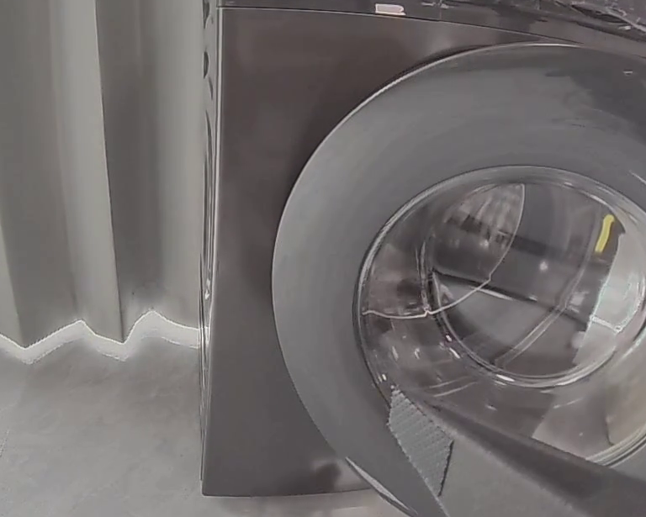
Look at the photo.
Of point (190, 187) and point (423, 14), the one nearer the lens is point (423, 14).
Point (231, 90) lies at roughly 38 cm from the camera.
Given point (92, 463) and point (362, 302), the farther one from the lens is point (92, 463).
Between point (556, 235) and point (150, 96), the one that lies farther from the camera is point (150, 96).
